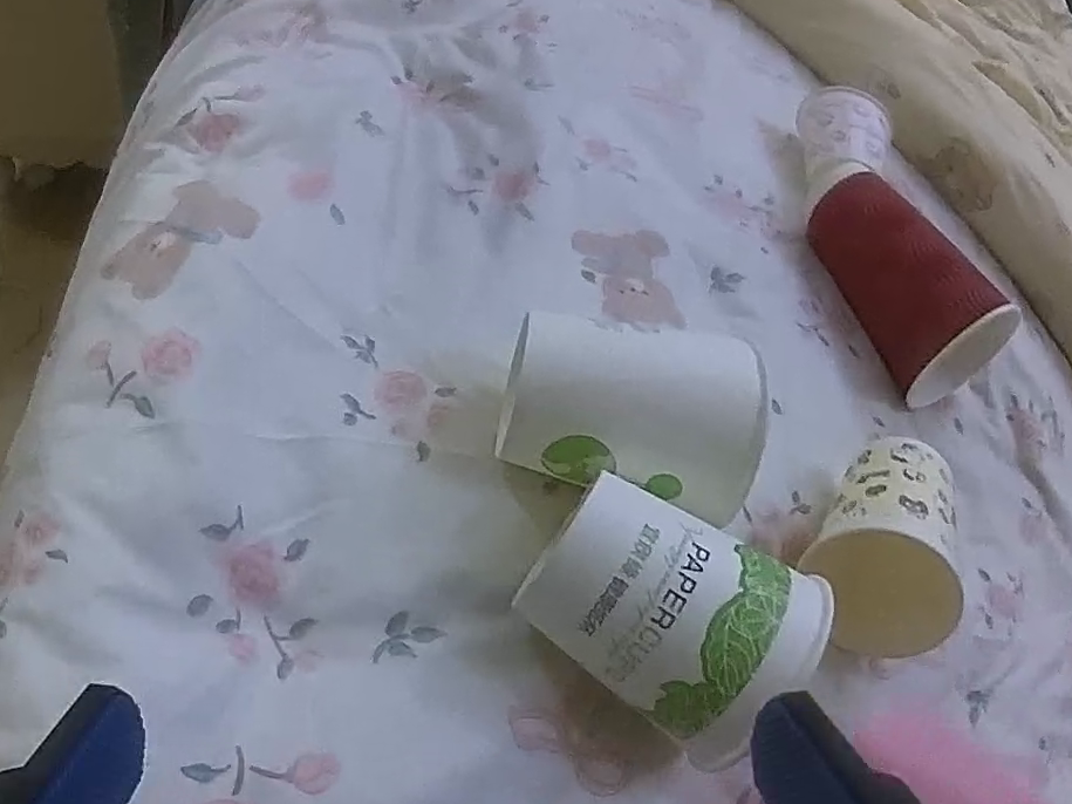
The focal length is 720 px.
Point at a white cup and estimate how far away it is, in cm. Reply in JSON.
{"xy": [677, 617], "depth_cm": 19.0}
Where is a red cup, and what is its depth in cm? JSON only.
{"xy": [931, 315], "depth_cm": 29.7}
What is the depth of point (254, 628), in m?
0.221
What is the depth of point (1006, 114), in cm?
40.2
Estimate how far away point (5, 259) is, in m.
0.792
